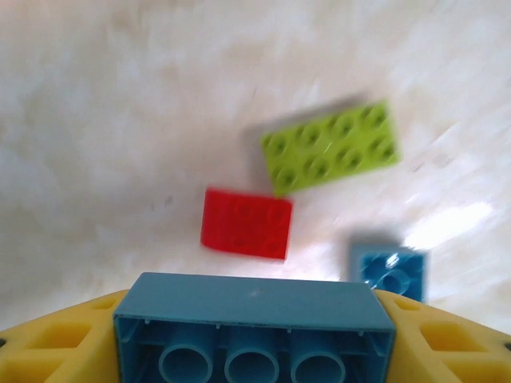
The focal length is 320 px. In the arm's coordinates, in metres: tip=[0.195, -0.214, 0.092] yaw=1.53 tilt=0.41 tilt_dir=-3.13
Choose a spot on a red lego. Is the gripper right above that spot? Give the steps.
Red lego: at (242, 223)
Where the gripper would land: (252, 308)
Error right in the picture ≈ -0.007 m
Error up in the picture ≈ 0.017 m
Picture right, in the arm's axes = (cos(yaw), sin(yaw)) = (cos(1.53), sin(1.53)) = (0.041, 0.999)
Picture up, in the arm's axes = (-sin(yaw), cos(yaw)) = (-0.999, 0.041)
Move = error right × picture right + error up × picture up = -0.007 × (0.041, 0.999) + 0.017 × (-0.999, 0.041) = (-0.017, -0.006) m
New position = tip + move = (0.195, -0.214) + (-0.017, -0.006) = (0.178, -0.220) m
Length of the move = √((-0.017)² + (-0.006)²) = 0.018 m
Lined up (within 0.02 m)? 0.018 < 0.02, so yes
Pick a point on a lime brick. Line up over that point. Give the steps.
Lime brick: at (320, 151)
Where the gripper would land: (252, 308)
Error right in the picture ≈ 0.032 m
Error up in the picture ≈ 0.053 m
Picture right, in the arm's axes = (cos(yaw), sin(yaw)) = (cos(1.53), sin(1.53)) = (0.041, 0.999)
Picture up, in the arm's axes = (-sin(yaw), cos(yaw)) = (-0.999, 0.041)
Move = error right × picture right + error up × picture up = 0.032 × (0.041, 0.999) + 0.053 × (-0.999, 0.041) = (-0.052, 0.034) m
New position = tip + move = (0.195, -0.214) + (-0.052, 0.034) = (0.143, -0.180) m
Length of the move = √((-0.052)² + 0.034²) = 0.062 m
Lined up before moving (within 0.02 m)? 0.062 ≥ 0.02, so no
